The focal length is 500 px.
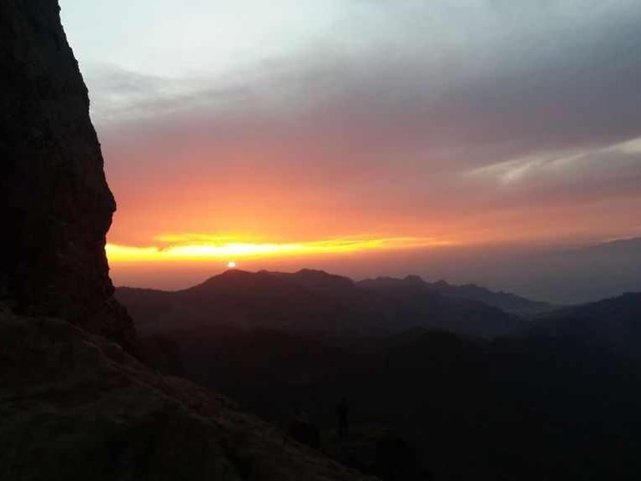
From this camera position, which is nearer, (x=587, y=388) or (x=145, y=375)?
(x=145, y=375)

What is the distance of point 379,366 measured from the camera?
221 ft

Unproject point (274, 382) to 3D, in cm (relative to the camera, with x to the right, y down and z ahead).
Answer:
(-565, 1744, 6161)

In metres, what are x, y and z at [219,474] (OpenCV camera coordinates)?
(-1.33, 3.09, 6.65)

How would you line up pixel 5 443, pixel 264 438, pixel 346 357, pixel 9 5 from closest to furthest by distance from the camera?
pixel 5 443 < pixel 264 438 < pixel 9 5 < pixel 346 357

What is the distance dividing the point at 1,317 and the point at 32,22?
14932 mm

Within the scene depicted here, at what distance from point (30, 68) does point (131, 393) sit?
15097mm

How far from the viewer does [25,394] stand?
709 centimetres

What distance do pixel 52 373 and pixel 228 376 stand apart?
5692 centimetres

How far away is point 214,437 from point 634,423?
7400 centimetres

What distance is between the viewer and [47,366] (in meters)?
7.79

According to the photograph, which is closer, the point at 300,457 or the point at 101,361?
the point at 101,361

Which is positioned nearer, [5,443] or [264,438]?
[5,443]

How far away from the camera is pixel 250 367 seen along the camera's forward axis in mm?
64992

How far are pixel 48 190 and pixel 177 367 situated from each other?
31914 millimetres

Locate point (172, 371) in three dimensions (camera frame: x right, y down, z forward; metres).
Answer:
(-12.86, 11.35, 43.97)

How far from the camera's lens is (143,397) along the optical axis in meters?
7.63

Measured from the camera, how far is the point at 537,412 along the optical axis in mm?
60845

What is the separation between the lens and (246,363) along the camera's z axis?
65.8 m

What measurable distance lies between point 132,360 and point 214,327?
2733 inches

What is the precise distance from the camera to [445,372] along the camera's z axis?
6677cm

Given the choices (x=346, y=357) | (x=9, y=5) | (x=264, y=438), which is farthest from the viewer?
(x=346, y=357)

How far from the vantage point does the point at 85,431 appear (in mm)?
6536
